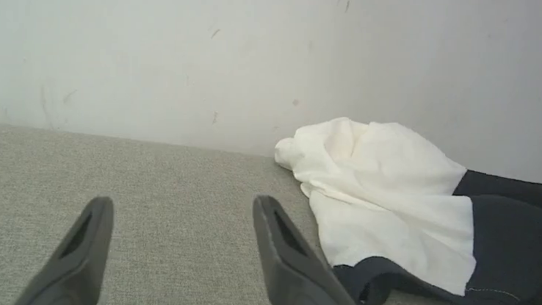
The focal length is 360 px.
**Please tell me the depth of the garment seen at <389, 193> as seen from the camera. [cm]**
35.4

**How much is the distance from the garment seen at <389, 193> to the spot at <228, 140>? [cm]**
30.8

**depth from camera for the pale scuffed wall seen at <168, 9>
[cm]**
47.5

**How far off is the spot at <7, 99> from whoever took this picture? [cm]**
46.3

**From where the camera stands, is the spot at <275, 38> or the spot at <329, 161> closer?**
spot at <329, 161>

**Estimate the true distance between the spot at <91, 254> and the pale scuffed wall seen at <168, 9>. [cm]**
46.6

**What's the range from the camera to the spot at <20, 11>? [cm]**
41.7

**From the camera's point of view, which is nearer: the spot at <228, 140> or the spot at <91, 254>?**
spot at <91, 254>

